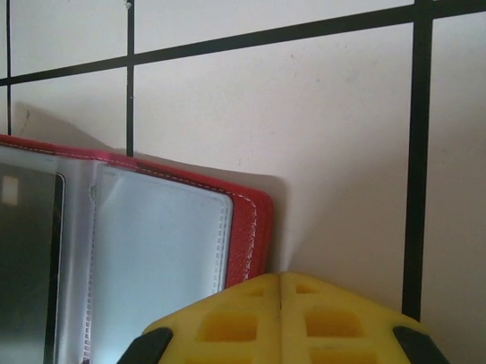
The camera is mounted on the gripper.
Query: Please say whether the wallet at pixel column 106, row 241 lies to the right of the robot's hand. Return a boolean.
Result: False
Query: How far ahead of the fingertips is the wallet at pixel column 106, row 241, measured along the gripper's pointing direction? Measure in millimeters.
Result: 32
